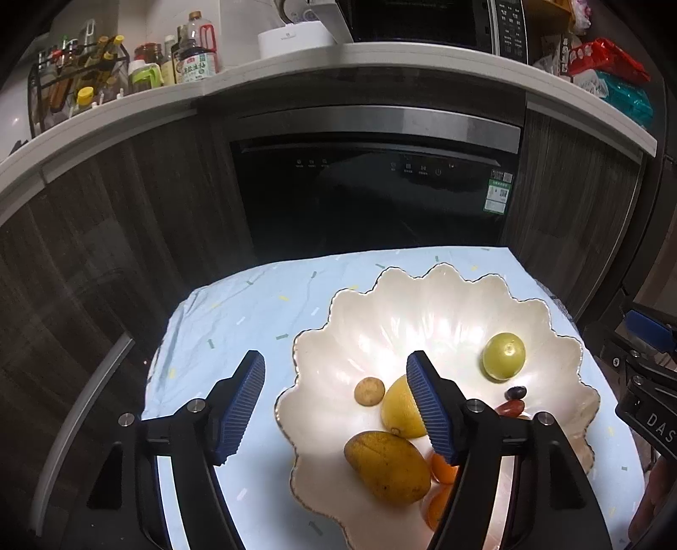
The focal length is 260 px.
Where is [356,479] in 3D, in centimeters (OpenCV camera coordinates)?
(1.7, 14.7, 16.0)

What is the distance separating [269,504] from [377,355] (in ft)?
0.582

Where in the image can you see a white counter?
[126,114]

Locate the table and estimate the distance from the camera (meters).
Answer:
(237,313), 0.322 meters

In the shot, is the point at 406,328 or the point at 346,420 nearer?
the point at 346,420

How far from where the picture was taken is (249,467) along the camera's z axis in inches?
7.15

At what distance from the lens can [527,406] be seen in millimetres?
188

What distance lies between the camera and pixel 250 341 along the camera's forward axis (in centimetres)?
28.9

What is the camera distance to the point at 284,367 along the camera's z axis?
26.4cm

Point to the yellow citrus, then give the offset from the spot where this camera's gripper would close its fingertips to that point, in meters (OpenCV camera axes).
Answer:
(400, 413), offset (0.048, 0.057, 0.041)

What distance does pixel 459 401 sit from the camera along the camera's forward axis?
77 mm

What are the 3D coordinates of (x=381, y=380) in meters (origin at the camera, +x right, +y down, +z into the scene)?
(0.043, 0.084, 0.224)

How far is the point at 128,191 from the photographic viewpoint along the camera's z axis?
1.061 ft

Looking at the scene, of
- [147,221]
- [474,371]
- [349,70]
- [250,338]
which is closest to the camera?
[474,371]

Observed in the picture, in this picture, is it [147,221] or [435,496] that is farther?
[147,221]

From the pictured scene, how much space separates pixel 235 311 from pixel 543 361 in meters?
0.373

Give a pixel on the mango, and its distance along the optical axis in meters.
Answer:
(387, 465), 0.151 meters

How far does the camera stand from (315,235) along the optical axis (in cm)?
59.3

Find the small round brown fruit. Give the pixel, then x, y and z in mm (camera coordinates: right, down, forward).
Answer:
[369,391], at (31, 91, 215)

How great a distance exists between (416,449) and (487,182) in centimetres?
43.3

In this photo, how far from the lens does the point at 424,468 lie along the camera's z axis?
0.492 ft

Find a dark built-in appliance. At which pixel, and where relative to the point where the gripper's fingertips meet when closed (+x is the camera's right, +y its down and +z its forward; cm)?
(372, 198), offset (7.5, -21.0, 35.6)

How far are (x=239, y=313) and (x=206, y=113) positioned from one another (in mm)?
463
